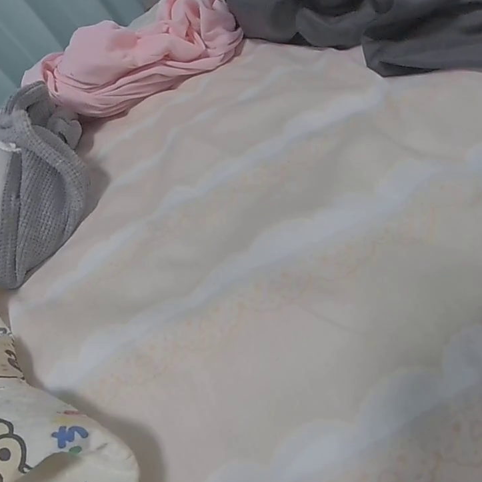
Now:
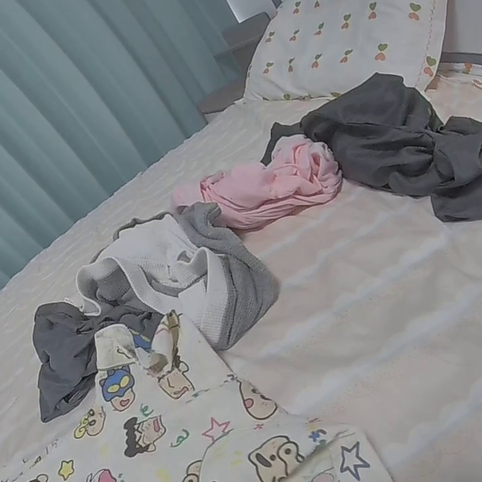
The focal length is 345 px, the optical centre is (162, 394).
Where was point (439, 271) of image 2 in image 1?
[352, 141]
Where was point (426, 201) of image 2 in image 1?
[356, 51]
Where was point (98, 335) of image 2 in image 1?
out of view
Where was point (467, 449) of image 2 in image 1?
out of view
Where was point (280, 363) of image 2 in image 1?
[52, 313]
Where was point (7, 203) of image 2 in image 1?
out of view
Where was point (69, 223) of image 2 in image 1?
out of view
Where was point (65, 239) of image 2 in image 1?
out of view
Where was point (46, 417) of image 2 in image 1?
out of view
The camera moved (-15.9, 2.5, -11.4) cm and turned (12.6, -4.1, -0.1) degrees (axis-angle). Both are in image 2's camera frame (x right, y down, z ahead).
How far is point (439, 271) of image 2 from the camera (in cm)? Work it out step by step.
Same point in image 1: (352, 141)
Lens distortion: too large to triangulate
Depth by eye ~ 25.9 cm
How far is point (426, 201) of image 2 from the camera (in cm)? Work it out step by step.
Same point in image 1: (356, 51)
Lens distortion: too large to triangulate
Depth by eye ~ 30.5 cm
